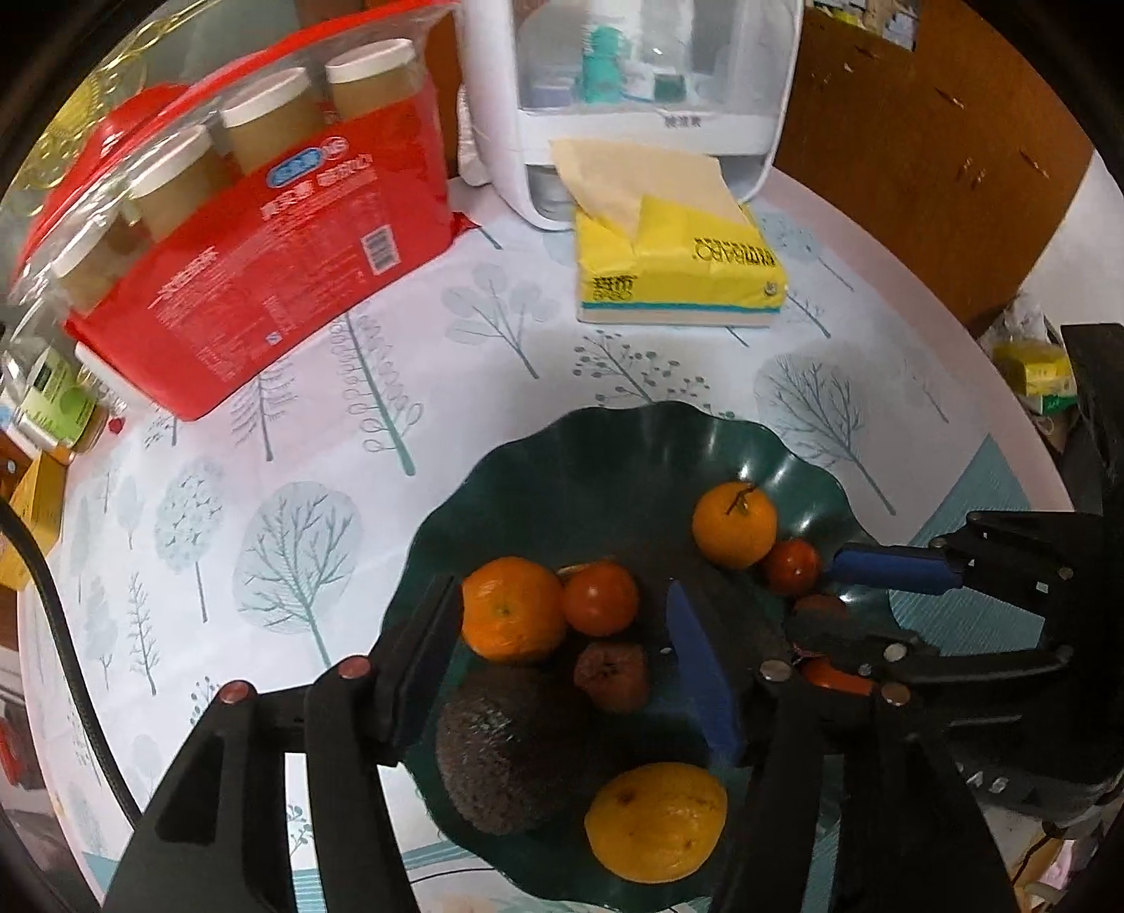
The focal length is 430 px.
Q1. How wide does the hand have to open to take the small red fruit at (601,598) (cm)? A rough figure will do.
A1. about 3 cm

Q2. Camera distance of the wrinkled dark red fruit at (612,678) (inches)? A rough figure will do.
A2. about 6 in

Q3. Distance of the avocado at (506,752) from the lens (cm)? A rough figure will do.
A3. about 12 cm

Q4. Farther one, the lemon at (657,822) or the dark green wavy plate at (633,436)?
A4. the dark green wavy plate

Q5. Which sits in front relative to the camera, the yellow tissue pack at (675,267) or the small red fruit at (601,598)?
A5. the small red fruit

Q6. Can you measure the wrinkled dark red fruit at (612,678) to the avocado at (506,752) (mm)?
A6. about 50 mm

